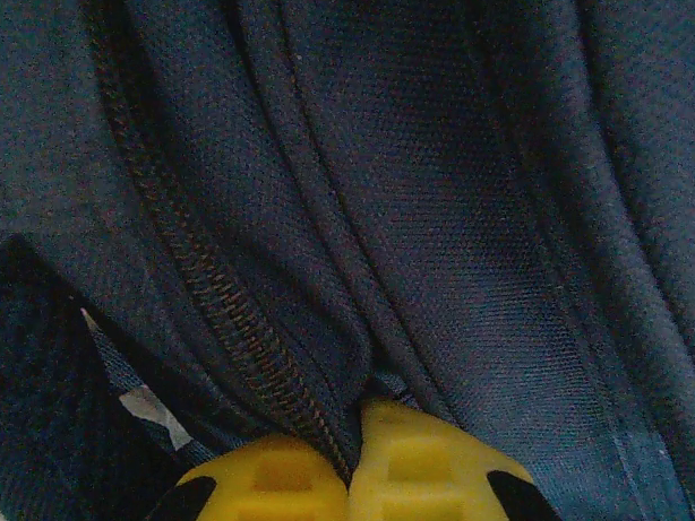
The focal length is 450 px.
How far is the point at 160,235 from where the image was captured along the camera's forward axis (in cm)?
7.0

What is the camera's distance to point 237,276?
0.071m

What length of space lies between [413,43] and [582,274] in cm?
5.0

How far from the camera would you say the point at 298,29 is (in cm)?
6.3

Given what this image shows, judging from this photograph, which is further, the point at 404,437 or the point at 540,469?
the point at 540,469

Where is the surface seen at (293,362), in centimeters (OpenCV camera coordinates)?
(-0.9, 1.7, 7.3)

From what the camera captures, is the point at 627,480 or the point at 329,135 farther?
the point at 627,480

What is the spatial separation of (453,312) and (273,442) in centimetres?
3.9

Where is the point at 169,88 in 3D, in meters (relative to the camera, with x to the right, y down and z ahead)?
(-0.026, -0.025, 0.063)

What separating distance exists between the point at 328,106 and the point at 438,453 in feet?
0.186

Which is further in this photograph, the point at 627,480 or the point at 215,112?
the point at 627,480

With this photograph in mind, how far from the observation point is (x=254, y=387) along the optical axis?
0.247 feet

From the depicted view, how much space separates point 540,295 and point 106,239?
7.7 cm

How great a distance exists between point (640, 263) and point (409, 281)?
0.127 feet

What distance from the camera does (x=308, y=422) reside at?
0.243 ft

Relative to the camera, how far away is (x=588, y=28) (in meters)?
0.061

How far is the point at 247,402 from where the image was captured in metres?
0.080

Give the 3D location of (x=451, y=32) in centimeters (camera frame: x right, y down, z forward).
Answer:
(1.5, -3.4, 6.5)

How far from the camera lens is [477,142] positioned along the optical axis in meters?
0.072

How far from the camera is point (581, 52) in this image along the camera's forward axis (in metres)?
0.062

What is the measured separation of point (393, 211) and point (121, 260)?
45 millimetres
